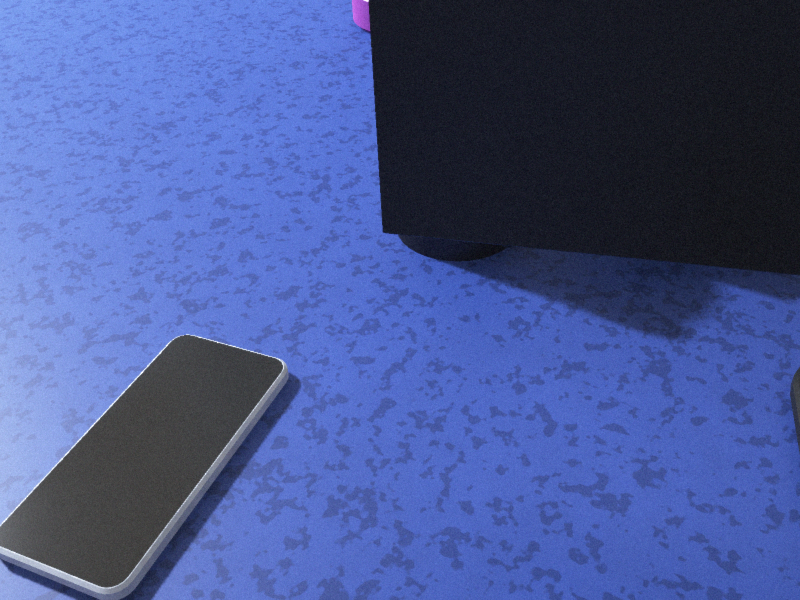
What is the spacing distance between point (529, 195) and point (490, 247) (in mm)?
206

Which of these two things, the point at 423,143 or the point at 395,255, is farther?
the point at 395,255

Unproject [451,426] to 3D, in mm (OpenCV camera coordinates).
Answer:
(25, 60, 408)

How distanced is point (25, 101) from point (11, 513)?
0.45 m

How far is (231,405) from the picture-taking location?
413 mm

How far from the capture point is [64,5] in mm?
880

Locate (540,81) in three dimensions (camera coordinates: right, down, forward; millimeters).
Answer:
(45, -70, 276)

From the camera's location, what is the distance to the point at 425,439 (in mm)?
402

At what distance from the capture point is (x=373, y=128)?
64.5 cm

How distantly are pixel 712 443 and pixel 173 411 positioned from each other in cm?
25.3

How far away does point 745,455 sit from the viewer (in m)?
0.39

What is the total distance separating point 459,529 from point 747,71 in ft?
0.69

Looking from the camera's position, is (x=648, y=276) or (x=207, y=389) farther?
(x=648, y=276)

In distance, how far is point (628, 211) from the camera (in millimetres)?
298

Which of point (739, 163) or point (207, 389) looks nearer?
point (739, 163)

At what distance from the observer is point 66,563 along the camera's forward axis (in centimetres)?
34.7

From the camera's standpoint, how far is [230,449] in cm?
39.3
